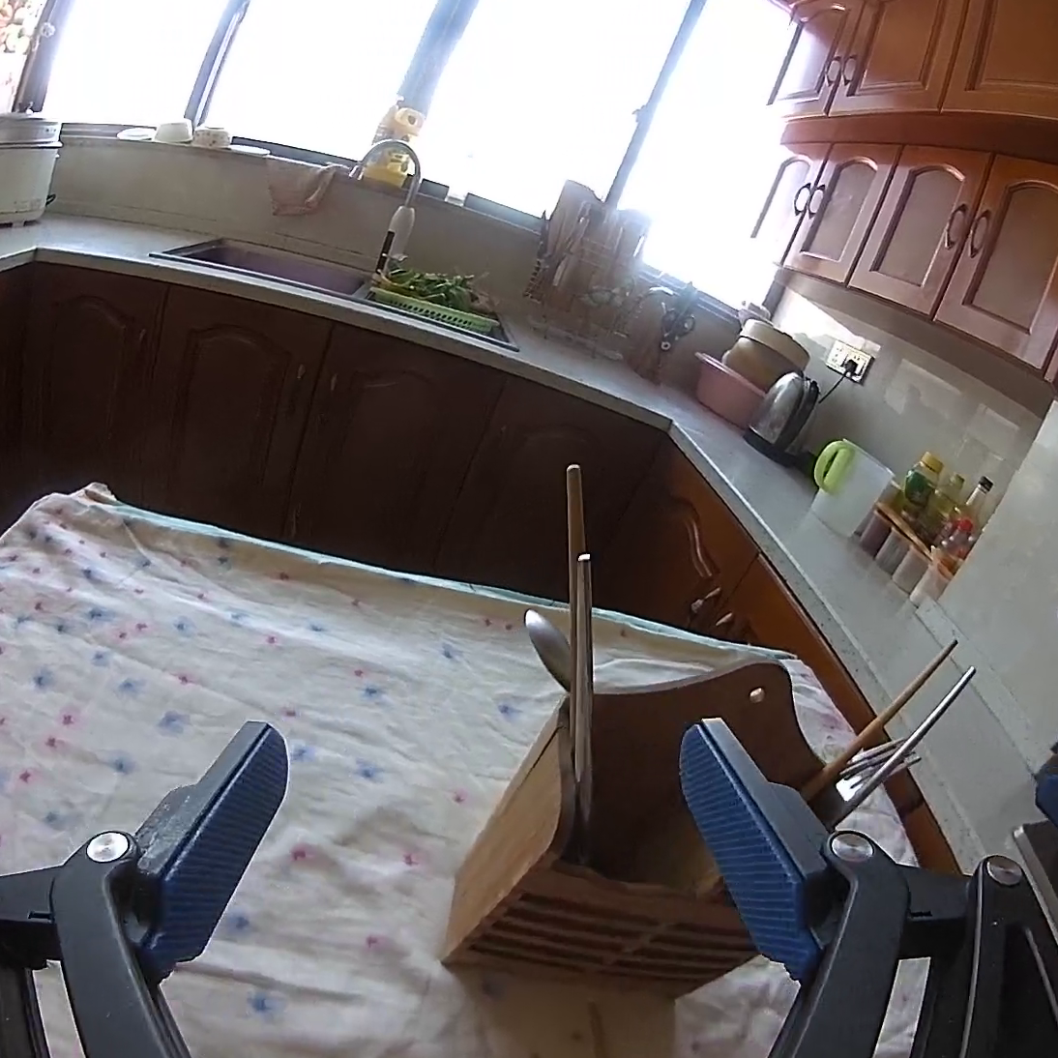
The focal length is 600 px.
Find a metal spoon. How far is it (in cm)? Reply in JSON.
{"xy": [554, 654], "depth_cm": 21.5}
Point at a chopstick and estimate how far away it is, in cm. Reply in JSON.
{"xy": [879, 722], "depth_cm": 22.8}
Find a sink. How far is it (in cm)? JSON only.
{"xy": [275, 256], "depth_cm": 132.7}
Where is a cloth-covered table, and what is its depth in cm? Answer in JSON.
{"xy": [119, 666], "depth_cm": 31.3}
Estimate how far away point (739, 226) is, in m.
1.493
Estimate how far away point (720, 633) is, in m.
0.873
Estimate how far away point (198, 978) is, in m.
0.195
